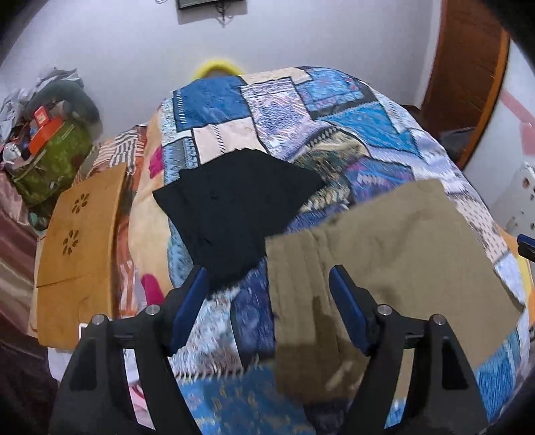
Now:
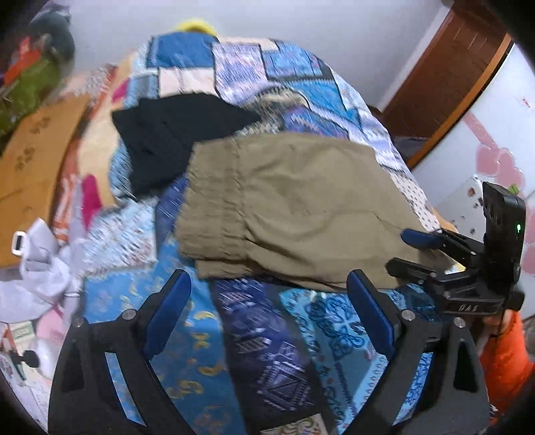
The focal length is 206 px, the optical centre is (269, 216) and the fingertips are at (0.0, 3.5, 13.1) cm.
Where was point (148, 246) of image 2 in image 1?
[230, 353]
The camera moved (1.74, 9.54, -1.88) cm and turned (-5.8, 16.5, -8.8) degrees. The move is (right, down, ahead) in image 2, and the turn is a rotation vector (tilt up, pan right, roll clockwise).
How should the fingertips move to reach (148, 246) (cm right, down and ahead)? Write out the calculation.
In image 1: (230, 353)
Lens distortion: too large to triangulate
Estimated depth ≈ 20.8 cm
Right of the camera ≈ -14.0 cm
Down from the camera ≈ 3.5 cm
From the fingertips = (right, down, depth) - fingertips = (-14.0, 3.5, 20.8) - (0.0, 3.5, 13.1) = (-14.0, 0.0, 7.7) cm
Between the fingers? no
